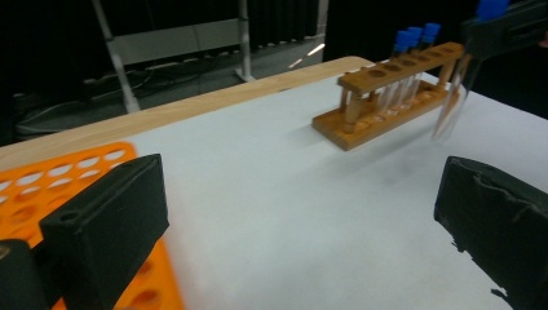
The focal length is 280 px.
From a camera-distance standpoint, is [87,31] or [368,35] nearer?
[368,35]

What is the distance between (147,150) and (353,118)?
25.7 cm

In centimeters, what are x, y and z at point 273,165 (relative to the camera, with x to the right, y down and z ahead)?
(-0.1, 1.2, 32.8)

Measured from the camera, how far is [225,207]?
0.28 metres

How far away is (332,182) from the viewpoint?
1.011 ft

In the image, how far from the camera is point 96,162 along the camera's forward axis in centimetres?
26.0

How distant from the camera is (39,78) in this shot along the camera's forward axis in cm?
147.0

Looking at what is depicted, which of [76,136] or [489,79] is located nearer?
[76,136]

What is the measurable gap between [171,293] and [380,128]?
1.017 feet

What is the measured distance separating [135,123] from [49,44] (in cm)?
128.4

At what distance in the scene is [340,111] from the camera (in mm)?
390

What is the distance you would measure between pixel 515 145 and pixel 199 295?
41.8 centimetres

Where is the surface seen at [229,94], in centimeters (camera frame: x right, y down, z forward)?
(-8.0, -10.9, 50.5)

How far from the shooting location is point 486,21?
0.18m

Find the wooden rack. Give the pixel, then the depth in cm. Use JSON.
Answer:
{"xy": [388, 97], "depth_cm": 36.8}

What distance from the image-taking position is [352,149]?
13.94 inches

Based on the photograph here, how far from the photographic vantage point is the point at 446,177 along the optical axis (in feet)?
0.27

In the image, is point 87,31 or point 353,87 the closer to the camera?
point 353,87
